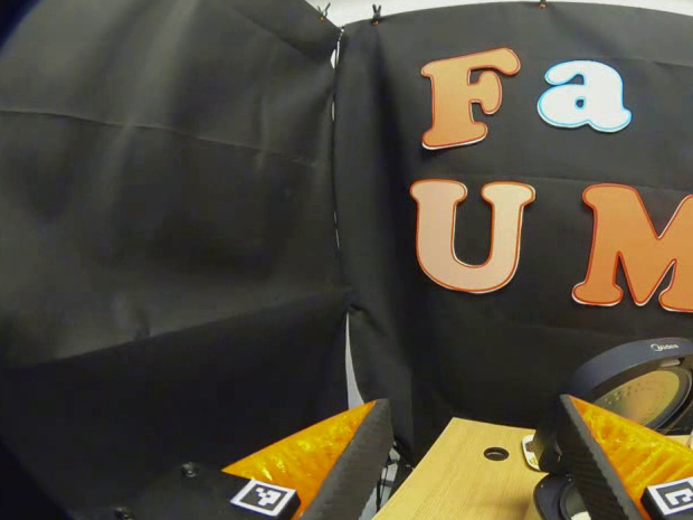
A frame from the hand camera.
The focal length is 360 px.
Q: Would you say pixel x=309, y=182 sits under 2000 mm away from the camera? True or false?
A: true
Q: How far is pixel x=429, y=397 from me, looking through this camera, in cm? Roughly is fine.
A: approx. 104 cm
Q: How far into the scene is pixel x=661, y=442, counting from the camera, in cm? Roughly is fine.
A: approx. 7 cm
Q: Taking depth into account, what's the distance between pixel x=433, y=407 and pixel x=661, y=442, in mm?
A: approx. 1086 mm
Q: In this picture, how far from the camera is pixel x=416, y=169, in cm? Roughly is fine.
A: approx. 91 cm
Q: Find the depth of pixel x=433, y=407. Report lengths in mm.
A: approx. 1036 mm
